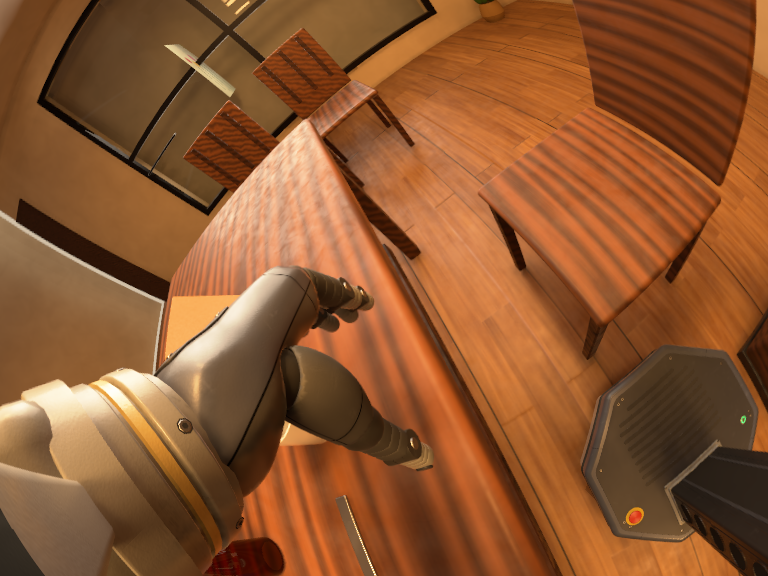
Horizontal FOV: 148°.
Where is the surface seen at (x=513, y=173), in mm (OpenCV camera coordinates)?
(340, -301, 693)

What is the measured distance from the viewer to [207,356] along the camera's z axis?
2.79 inches

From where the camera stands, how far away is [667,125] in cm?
39.5

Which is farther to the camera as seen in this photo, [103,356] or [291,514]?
[103,356]

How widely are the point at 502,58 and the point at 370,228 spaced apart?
2.21 meters

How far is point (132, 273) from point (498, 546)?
4301mm

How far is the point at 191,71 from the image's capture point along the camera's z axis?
5.718 ft

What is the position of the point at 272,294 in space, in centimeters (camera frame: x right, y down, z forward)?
(-4.3, 0.2, 10.9)

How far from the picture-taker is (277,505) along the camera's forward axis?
32.1 cm

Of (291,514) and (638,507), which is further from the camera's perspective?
(638,507)

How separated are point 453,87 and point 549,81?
2.372 ft

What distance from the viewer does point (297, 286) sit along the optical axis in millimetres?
123

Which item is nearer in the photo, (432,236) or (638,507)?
(638,507)

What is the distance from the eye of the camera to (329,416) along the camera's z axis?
0.10m

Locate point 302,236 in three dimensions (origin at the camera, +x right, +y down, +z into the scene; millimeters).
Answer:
(-150, -95, 530)

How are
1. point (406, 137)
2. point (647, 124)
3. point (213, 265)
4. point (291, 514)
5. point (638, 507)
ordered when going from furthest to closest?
1. point (406, 137)
2. point (213, 265)
3. point (647, 124)
4. point (638, 507)
5. point (291, 514)

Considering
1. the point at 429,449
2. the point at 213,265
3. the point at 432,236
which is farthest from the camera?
the point at 432,236

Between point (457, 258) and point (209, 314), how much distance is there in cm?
102.7

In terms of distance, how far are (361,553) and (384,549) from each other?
0.03 metres

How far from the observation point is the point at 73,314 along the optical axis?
2.40 meters

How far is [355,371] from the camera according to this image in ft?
1.12

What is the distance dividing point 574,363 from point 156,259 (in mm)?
4087

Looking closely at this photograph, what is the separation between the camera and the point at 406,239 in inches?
49.67
